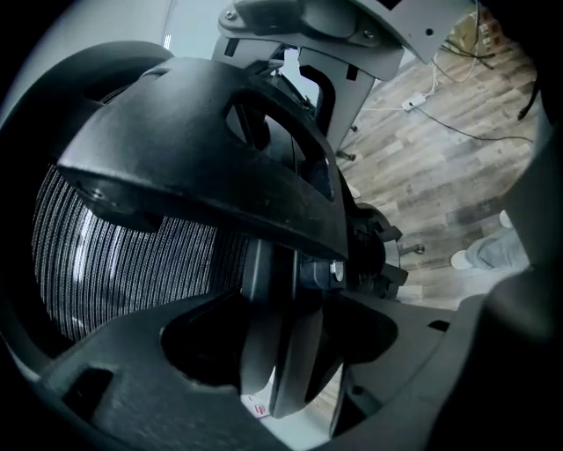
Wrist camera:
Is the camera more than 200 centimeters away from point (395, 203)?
no
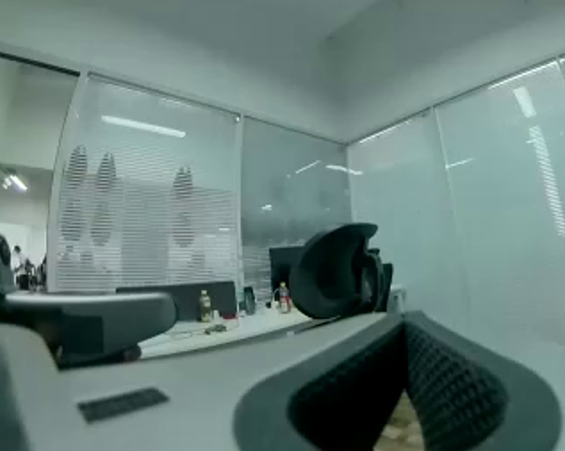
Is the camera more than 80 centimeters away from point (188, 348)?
yes
